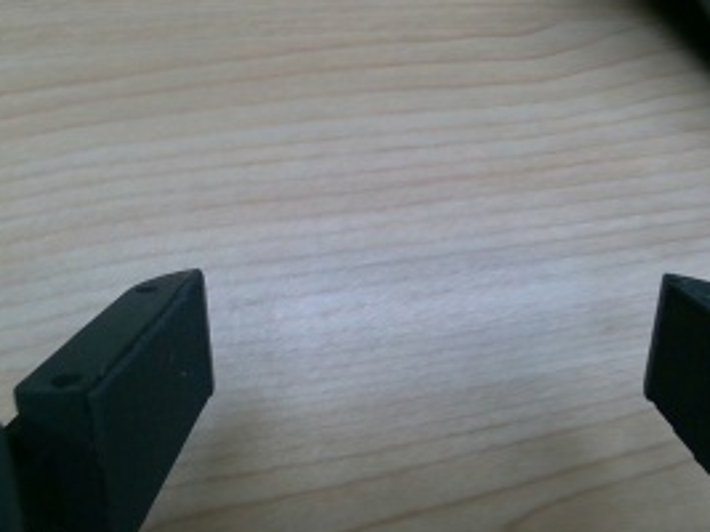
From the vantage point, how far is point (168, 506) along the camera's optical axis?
109 mm

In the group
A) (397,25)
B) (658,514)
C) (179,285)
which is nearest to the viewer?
(179,285)

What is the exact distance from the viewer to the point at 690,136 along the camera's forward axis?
5.98 inches

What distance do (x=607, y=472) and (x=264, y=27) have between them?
5.64 inches

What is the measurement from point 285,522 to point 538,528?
0.048 m

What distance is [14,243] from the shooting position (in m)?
0.133

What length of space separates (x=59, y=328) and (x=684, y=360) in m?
0.119

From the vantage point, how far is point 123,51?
0.527 feet

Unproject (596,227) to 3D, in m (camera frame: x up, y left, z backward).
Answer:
(0.009, -0.059, -0.138)

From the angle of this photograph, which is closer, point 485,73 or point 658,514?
point 658,514

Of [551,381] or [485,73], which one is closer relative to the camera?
[551,381]

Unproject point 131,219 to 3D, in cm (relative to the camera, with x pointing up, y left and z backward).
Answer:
(1.1, 5.2, -13.6)

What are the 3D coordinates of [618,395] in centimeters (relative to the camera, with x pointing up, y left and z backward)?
(-2.7, -5.6, -11.9)

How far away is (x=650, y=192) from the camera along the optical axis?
14.3cm

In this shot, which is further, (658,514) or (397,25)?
(397,25)

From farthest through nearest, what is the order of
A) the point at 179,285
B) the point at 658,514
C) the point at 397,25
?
the point at 397,25
the point at 658,514
the point at 179,285

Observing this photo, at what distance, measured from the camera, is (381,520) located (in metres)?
0.108

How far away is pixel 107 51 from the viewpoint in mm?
160

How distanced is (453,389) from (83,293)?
0.082 metres

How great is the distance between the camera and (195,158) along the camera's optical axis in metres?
0.145

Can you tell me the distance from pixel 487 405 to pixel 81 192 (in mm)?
106

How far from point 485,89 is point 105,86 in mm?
102

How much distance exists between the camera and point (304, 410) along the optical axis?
0.384 feet
